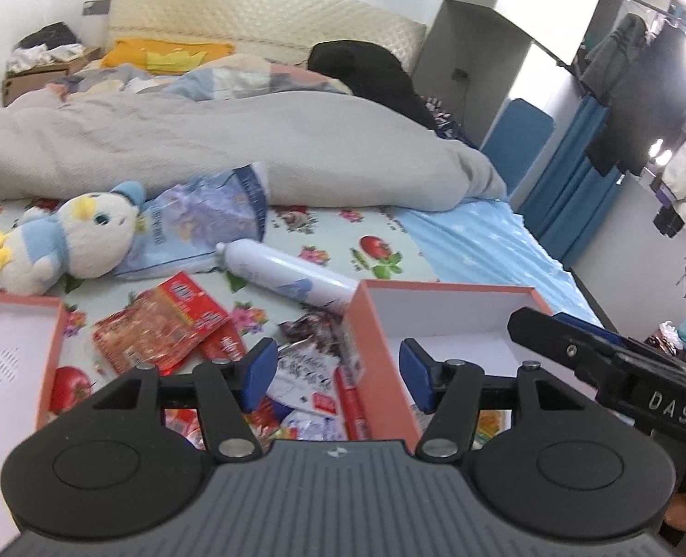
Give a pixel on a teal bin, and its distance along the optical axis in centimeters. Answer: I can't tell, because I don't see any teal bin.
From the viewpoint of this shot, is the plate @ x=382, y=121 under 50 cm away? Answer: I don't see a plate.
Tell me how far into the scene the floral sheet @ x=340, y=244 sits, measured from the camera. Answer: It's 64.6 cm away.
